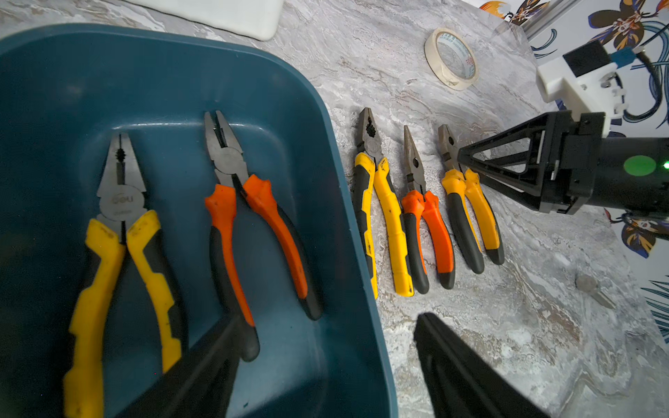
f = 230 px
Query: Depth from the camera, the tape roll at pixel x=451, y=55 as reference: is the dark teal plastic tray at pixel x=91, y=82 farther or closer?
Result: closer
Query: what move in the camera's directions, left/right, up/down and forward/back, gets the orange pliers at pixel x=254, y=189 to where the dark teal plastic tray at pixel x=91, y=82 is? I need it in centimeters. Use signs: + is left and down and forward.
Result: +7.9, -5.5, -3.8
Query: In the wrist camera image, which vertical direction is the tape roll at pixel x=451, y=55 from the orange pliers at pixel x=254, y=189? Reply with down or up.
Result: up
Query: Relative to the tape roll at pixel x=451, y=55, is the gripper positioned on the left or the right in this image?
Result: left
